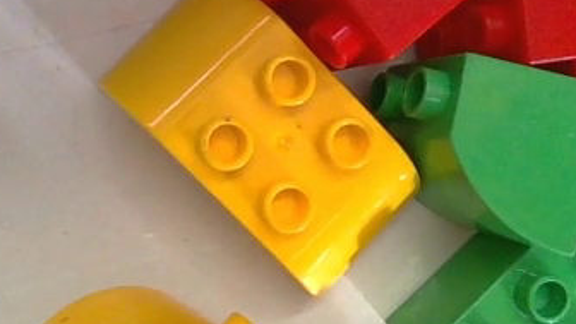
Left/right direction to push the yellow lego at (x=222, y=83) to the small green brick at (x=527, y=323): right.
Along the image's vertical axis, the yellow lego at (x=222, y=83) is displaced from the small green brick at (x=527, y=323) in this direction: up.
